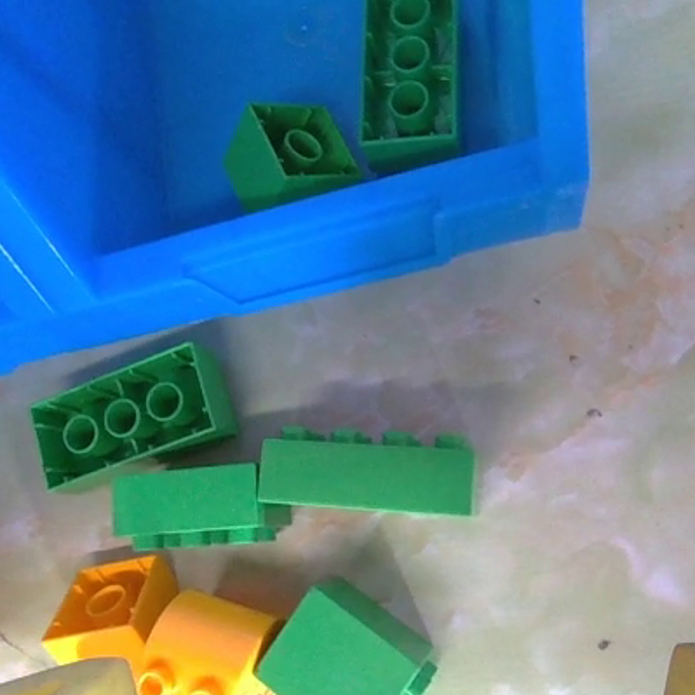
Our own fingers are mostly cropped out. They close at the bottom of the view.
the green brick at (x=345, y=666) depth along approach from the gripper tips ... 7.4 centimeters
L/R offset from the jaws to the green brick at (x=345, y=666) ... 1.4 centimeters to the left
